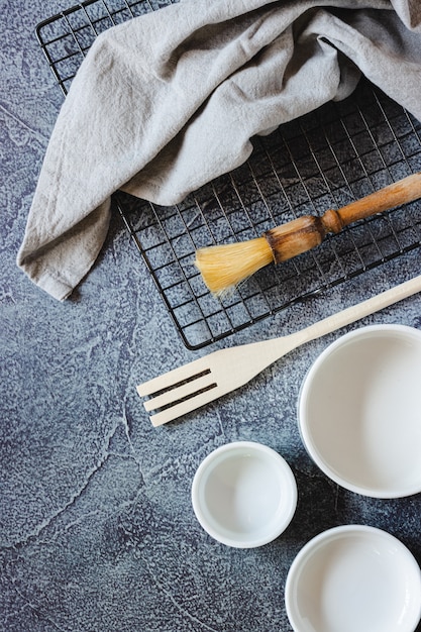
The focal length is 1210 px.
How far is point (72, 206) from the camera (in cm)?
90.3
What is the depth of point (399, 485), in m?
0.921
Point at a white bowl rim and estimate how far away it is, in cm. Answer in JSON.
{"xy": [286, 483], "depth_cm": 91.5}
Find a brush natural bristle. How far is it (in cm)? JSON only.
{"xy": [232, 262], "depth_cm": 89.3}
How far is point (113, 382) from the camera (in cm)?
95.1
